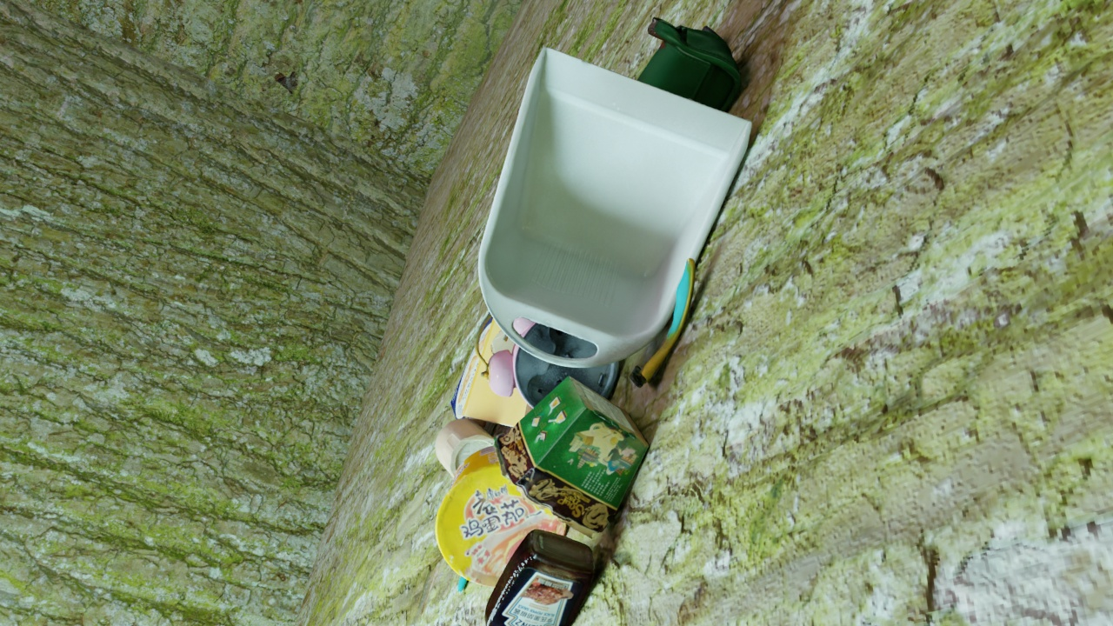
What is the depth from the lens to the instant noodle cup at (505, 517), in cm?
88.9
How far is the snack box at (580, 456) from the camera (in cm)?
77.7
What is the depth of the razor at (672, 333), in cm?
76.9
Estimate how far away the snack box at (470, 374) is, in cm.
130.8
